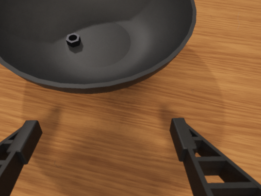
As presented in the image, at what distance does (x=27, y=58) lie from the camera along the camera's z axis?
0.151m

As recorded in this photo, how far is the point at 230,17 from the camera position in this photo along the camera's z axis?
0.218 m

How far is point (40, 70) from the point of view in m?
0.148

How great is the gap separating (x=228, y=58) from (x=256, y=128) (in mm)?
75

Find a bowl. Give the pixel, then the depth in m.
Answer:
(103, 21), 0.201 m

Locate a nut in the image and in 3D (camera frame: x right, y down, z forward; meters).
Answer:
(72, 38), at (-0.061, -0.063, 0.183)

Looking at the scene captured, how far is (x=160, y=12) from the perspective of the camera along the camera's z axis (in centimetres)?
18.4

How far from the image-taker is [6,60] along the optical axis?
11.9cm

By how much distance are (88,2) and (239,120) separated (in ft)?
0.656

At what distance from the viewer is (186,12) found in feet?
0.507

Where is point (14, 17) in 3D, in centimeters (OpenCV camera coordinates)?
(-10.9, -7.5, 16.0)

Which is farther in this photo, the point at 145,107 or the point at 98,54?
the point at 98,54

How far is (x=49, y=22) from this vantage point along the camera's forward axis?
0.611 feet

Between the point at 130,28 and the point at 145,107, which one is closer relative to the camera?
the point at 145,107

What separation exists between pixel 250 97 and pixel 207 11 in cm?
12.2

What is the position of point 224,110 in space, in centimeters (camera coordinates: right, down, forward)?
(8.2, 1.1, 15.8)

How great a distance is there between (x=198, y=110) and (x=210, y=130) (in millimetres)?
19

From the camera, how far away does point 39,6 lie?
182 mm
